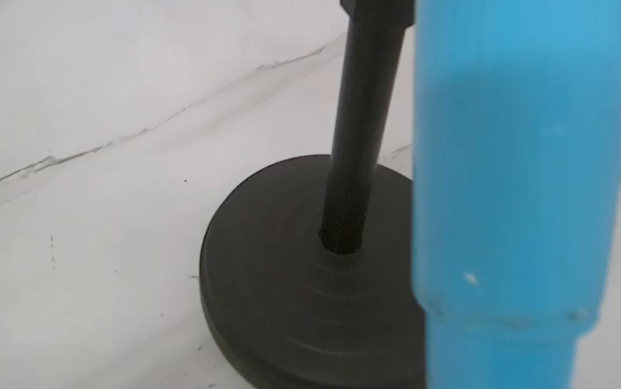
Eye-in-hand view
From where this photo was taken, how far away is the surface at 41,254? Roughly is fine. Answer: 0.22 metres
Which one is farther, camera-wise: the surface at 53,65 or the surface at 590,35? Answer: The surface at 53,65
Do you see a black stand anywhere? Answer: Yes
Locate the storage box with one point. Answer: I can't find the storage box in this picture.
